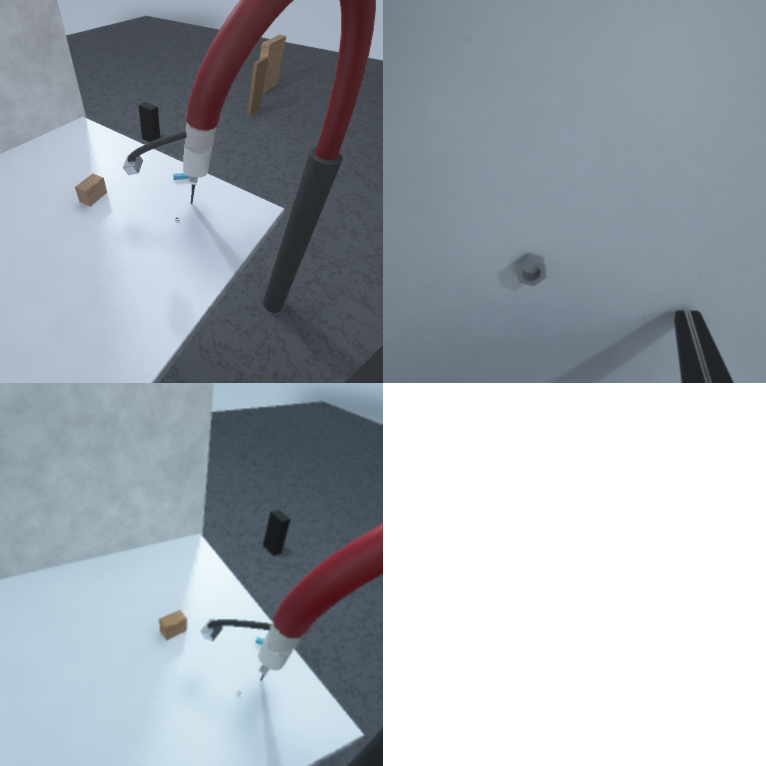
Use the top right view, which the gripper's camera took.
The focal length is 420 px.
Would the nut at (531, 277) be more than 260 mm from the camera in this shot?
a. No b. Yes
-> a
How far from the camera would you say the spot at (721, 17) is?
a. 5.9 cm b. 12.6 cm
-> b
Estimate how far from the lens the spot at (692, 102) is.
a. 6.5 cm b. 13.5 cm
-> b
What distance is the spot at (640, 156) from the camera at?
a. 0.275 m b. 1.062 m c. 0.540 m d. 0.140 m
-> d
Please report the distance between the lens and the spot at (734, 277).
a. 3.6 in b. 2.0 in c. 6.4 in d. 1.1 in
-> c
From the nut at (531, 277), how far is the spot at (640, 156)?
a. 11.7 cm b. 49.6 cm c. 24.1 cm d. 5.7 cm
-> d
